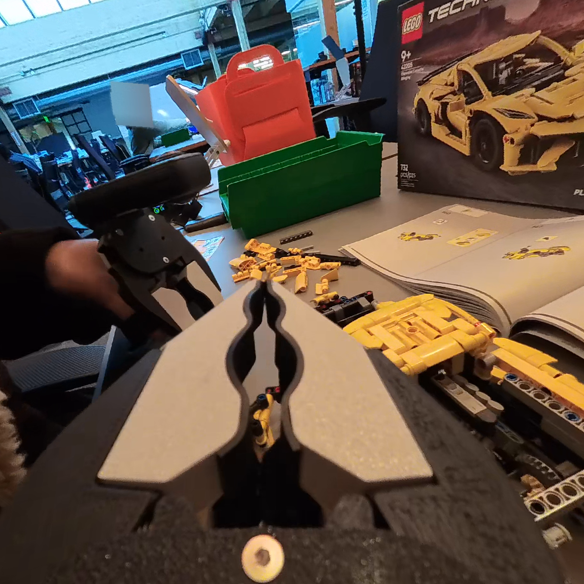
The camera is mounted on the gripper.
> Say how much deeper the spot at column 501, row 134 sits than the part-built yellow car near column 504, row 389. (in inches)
11.0
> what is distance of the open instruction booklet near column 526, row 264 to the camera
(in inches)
12.6
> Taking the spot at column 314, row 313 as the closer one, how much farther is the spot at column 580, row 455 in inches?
2.3
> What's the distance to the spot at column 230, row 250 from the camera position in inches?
24.2
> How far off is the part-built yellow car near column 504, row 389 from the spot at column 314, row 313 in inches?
6.2
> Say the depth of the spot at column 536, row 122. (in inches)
17.7
